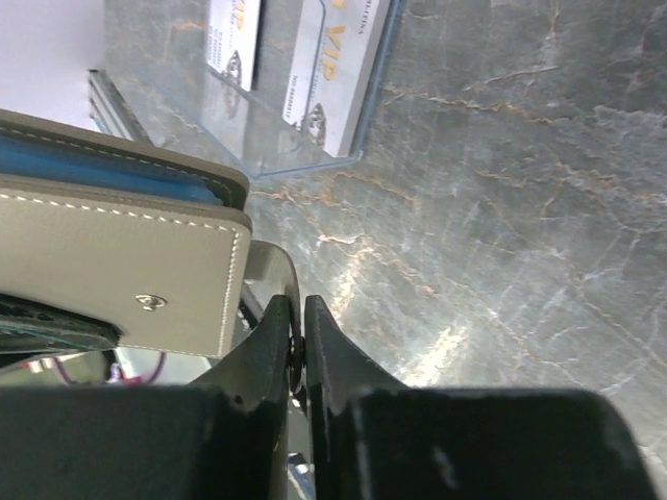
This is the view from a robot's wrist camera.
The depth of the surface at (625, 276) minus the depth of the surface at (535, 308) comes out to -0.03 m.
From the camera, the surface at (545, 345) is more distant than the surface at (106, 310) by 0.05 m.
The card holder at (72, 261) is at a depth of 0.11 m.
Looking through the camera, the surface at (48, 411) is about 0.03 m away.
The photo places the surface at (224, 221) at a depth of 0.10 m.
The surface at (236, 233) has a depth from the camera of 0.10 m.
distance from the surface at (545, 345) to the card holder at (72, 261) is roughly 0.17 m
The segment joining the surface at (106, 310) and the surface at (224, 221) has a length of 0.07 m.
